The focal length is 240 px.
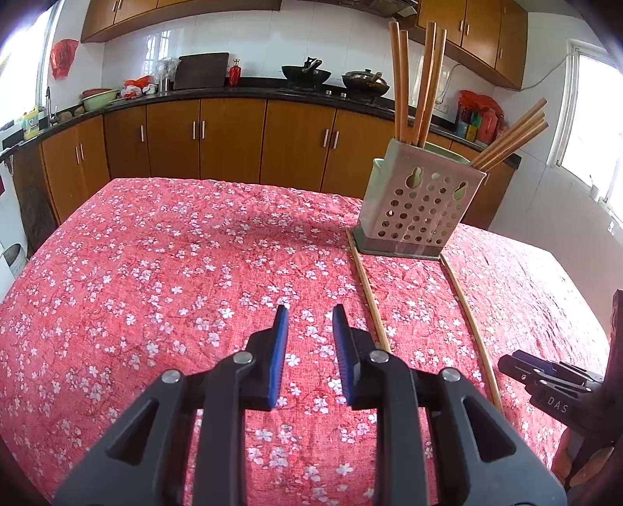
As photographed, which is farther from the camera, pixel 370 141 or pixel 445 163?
pixel 370 141

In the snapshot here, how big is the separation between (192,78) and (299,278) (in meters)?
1.889

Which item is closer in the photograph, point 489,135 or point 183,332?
point 183,332

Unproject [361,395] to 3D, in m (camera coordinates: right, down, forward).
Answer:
(0.016, 0.044, 0.065)

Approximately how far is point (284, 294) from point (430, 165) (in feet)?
0.648

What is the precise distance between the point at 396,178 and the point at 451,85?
2.142 meters

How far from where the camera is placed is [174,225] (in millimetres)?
273

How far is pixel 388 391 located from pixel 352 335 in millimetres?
34

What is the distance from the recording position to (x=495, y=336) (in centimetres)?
21.2

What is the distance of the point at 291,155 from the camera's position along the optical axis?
4.265 ft

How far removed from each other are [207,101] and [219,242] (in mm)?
1219

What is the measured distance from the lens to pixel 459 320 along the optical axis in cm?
22.7

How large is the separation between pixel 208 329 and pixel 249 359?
12.2 centimetres

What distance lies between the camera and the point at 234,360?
2.91 inches

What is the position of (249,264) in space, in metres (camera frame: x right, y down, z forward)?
(-0.064, 0.011, 0.244)

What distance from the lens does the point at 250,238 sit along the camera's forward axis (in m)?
0.278

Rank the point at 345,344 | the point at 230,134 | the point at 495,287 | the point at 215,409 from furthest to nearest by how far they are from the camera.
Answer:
the point at 230,134 → the point at 495,287 → the point at 345,344 → the point at 215,409

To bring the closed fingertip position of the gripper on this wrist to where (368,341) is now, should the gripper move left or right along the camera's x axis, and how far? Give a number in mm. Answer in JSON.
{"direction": "right", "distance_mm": 23}

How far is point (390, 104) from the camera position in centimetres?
156.9

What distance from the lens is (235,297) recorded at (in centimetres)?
20.8

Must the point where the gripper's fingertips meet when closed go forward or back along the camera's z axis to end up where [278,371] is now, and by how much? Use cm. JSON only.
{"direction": "back", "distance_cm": 5.4}

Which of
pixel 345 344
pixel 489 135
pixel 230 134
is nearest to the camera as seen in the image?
pixel 345 344

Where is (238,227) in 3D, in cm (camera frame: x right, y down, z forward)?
(-9.1, -3.4, 29.2)

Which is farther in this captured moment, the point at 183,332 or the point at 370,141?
the point at 370,141

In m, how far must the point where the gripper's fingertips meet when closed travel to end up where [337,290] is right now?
0.109

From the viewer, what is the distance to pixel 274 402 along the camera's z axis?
0.065m

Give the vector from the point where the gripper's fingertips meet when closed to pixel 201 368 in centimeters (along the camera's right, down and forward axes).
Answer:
(-8.0, 5.0, 1.9)
